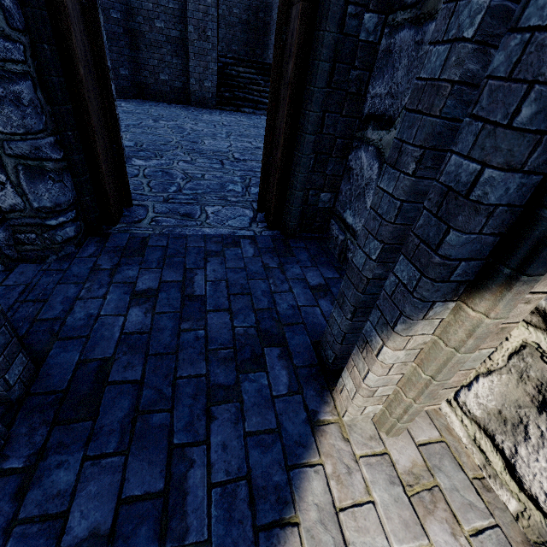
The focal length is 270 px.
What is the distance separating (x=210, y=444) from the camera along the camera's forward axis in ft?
4.55

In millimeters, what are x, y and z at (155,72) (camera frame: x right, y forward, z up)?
(-4394, 10227, 7526)

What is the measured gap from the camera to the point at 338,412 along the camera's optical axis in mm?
1613

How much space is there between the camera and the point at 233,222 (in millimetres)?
3363

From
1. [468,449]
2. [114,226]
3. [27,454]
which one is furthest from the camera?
[114,226]

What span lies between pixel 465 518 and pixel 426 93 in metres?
1.86

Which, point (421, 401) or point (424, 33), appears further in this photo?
point (424, 33)

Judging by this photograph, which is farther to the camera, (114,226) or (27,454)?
(114,226)

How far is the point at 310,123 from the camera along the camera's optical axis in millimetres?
2512

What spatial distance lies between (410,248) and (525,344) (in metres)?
0.78

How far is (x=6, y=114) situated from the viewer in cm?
182

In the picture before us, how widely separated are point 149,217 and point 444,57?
3034mm

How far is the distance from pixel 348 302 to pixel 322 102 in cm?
192

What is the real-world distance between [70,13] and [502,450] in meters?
3.83

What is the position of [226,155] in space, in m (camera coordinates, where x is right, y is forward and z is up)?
(-0.98, 5.75, 2.47)

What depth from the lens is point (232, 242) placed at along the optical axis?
2996mm

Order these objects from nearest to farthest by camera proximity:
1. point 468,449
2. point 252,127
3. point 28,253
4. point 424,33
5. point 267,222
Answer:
point 468,449 < point 424,33 < point 28,253 < point 267,222 < point 252,127

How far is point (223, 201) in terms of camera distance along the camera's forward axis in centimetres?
384

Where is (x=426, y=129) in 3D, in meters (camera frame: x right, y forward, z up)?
(0.56, 1.00, 0.53)

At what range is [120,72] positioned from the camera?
9.65 metres

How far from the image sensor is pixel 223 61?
12.3m

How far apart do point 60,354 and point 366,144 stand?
2799 mm

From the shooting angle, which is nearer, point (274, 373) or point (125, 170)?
point (274, 373)
